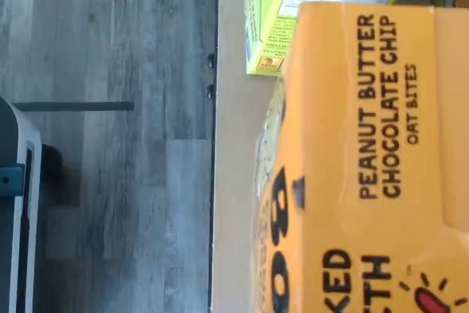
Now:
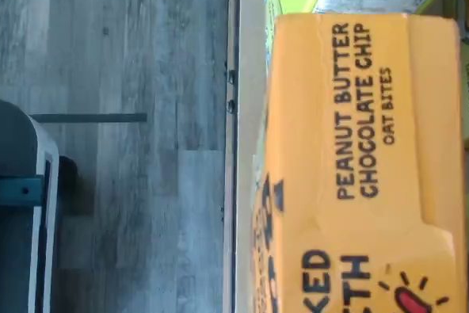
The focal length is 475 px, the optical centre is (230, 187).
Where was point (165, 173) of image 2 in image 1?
[153, 162]
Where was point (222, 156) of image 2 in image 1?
[210, 145]
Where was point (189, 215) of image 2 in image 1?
[177, 206]
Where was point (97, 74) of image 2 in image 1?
[83, 61]
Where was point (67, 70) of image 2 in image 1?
[52, 57]
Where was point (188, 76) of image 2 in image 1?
[177, 64]
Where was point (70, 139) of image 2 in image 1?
[56, 128]
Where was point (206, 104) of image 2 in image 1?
[194, 92]
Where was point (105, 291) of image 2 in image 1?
[92, 282]
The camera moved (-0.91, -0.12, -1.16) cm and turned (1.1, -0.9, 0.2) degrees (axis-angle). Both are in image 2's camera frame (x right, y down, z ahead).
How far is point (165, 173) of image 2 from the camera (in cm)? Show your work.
Match in image 1: (153, 162)
Lens distortion: small
Corrected for the turn = (153, 162) rotated by (-1.1, 0.9, -0.2) degrees = (161, 171)
Disparity in x = 161 - 165 = -4 px, too small to triangulate
Depth ~ 100.4 cm
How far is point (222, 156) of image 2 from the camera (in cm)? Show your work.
Match in image 1: (210, 145)
Lens distortion: small
Corrected for the turn = (210, 145) rotated by (-1.1, 0.9, -0.2) degrees = (217, 154)
Disparity in x = 217 - 222 = -5 px, too small to triangulate
Depth ~ 101.2 cm
